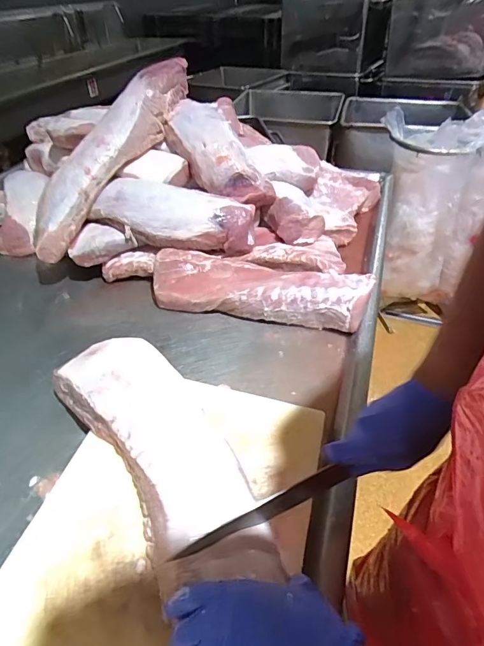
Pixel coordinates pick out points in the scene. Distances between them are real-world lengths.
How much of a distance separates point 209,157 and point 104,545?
70.8 cm

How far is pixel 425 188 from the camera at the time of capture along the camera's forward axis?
1.619m

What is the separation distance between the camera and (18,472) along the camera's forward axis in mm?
543

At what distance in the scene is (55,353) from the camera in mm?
716

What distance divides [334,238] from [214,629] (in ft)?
2.581

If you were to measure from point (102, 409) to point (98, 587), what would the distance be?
194mm

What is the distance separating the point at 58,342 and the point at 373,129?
2.056 meters

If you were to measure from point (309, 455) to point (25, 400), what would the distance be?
445 millimetres

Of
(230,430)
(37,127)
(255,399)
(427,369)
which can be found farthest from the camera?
(37,127)

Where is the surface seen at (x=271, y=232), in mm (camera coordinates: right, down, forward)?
(64, -196, 897)

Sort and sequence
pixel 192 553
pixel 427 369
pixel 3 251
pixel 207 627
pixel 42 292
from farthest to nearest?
pixel 3 251
pixel 42 292
pixel 427 369
pixel 192 553
pixel 207 627

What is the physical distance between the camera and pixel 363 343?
69.3cm

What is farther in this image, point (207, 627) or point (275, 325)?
point (275, 325)

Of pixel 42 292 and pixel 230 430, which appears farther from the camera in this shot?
pixel 42 292

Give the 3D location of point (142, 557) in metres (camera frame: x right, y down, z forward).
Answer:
(-0.107, 0.253, 0.445)

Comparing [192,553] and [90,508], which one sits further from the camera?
[90,508]

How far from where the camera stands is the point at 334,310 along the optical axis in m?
0.712

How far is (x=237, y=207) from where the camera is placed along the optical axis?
0.820 meters

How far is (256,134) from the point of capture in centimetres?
111.9

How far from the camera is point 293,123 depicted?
242.2 centimetres

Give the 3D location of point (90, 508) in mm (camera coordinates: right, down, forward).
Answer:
(-178, 218, 487)

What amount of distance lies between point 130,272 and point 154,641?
63.1 centimetres

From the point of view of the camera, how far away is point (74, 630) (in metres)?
0.395
